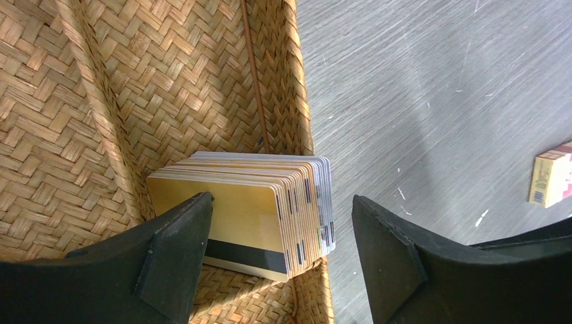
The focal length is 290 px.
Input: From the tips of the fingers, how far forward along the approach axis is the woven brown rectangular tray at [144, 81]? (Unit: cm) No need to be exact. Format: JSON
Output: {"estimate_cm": 5}
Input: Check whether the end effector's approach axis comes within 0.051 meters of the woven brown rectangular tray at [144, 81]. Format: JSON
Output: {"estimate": false}
